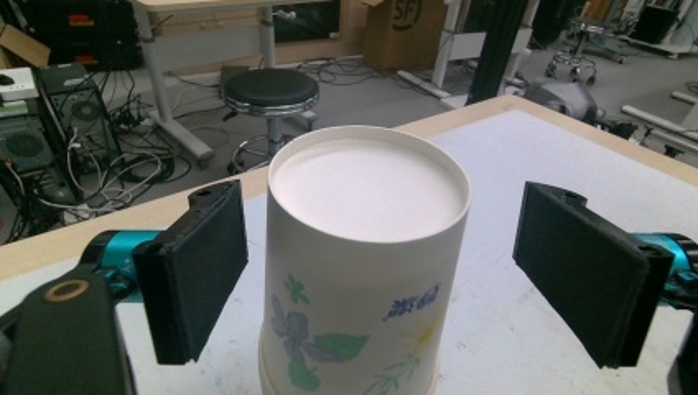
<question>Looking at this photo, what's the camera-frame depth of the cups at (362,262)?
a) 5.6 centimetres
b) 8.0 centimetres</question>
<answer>b) 8.0 centimetres</answer>
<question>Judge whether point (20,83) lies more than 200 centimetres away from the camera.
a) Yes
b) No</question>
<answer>b) No</answer>
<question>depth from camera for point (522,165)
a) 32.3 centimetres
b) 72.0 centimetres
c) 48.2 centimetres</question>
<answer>c) 48.2 centimetres</answer>
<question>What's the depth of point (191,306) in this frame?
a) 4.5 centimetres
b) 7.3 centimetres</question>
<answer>b) 7.3 centimetres</answer>
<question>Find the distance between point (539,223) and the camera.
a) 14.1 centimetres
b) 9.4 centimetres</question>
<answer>b) 9.4 centimetres</answer>
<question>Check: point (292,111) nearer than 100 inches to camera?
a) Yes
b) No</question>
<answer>a) Yes</answer>
